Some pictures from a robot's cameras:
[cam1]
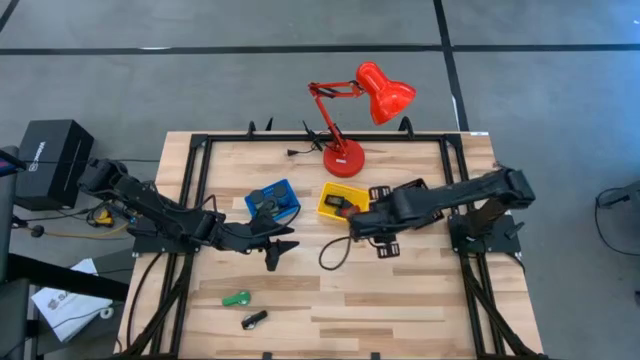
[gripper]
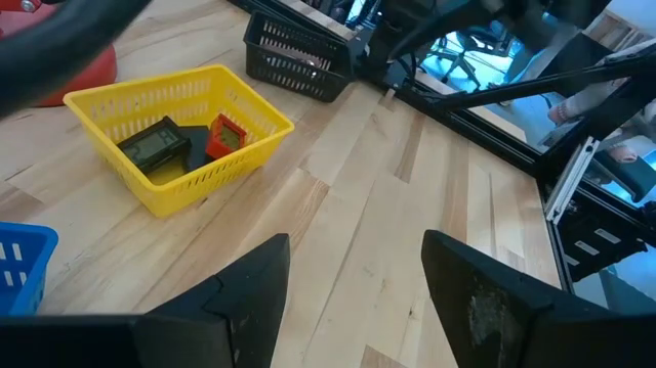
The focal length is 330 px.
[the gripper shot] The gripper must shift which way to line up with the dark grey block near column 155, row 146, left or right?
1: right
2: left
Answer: 2
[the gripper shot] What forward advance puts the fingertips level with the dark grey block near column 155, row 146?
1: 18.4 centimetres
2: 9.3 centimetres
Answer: 1
